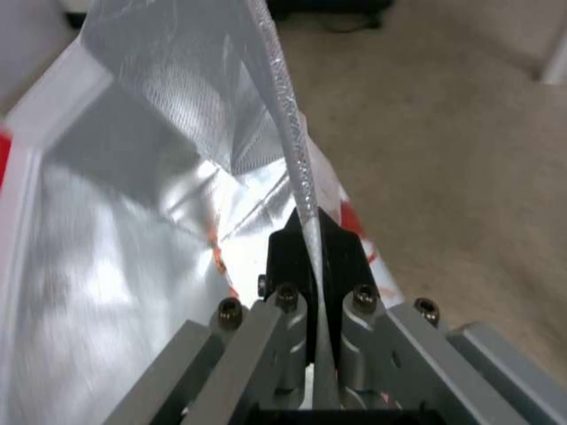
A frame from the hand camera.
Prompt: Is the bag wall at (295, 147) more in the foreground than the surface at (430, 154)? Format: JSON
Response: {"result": true}

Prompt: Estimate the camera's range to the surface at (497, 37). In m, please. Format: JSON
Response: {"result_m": 0.789}

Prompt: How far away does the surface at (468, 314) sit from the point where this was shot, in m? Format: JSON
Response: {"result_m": 0.450}

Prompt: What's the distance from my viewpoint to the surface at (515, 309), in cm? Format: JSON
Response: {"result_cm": 44.3}

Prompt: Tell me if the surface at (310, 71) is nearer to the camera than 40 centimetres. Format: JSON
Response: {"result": false}

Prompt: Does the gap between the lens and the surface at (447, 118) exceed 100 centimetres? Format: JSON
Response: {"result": false}

